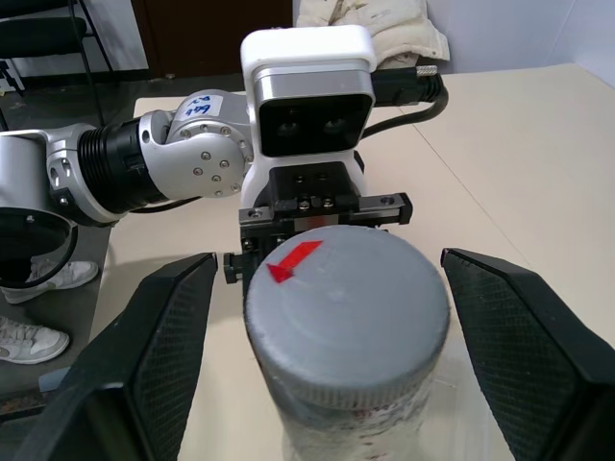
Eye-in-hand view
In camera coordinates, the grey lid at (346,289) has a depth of three inches.
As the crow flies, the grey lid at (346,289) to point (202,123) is seven inches.
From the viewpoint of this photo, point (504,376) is three inches away.
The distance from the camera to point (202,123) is eight inches.
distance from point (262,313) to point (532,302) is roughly two inches
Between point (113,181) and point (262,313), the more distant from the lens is point (113,181).
